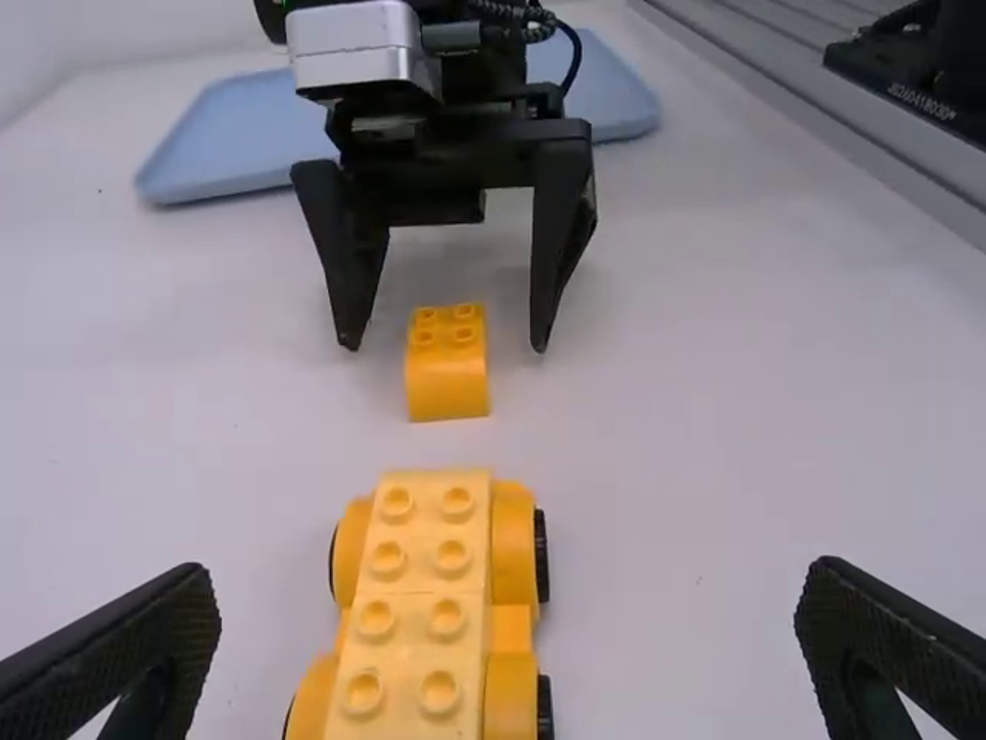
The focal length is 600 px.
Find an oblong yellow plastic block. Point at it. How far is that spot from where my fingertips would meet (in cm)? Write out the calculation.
Where the fingertips would meet: at (509, 594), depth ≈ 9.5 cm
Oblong yellow plastic block: at (447, 386), depth ≈ 23.2 cm
Ahead = object depth − fingertip depth = 23.2 − 9.5 = 13.7 cm
Right of the fingertips ≈ -2.3 cm
Down from the fingertips ≈ -3.0 cm
Straight-line distance = √(ahead² + right² + down²) = √(13.7² + (-2.3)² + (-3.0)²) = 14.2 cm
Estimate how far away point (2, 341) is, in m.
0.308
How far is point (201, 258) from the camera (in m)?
0.354
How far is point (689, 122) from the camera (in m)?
0.442
